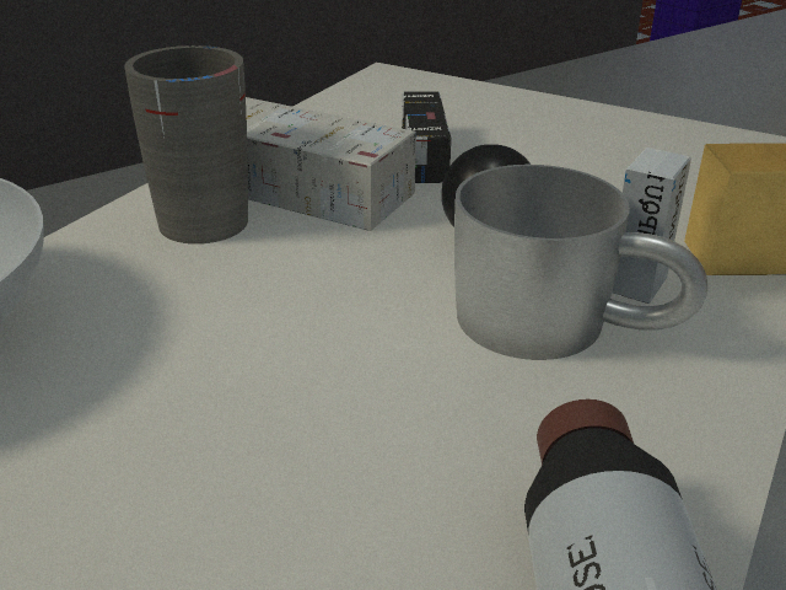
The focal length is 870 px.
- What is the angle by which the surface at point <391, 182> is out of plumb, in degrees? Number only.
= 0
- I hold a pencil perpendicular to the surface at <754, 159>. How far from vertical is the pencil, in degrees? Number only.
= 0
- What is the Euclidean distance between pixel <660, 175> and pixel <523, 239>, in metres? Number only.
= 0.079
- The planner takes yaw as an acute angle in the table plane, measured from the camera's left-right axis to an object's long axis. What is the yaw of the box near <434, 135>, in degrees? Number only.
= 88
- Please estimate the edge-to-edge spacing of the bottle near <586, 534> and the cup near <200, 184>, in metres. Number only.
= 0.217
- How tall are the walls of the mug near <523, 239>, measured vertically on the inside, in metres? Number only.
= 0.051
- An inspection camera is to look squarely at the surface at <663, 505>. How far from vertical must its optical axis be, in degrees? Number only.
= 26
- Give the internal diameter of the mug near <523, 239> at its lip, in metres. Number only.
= 0.067
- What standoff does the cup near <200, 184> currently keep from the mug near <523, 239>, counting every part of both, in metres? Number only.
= 0.121
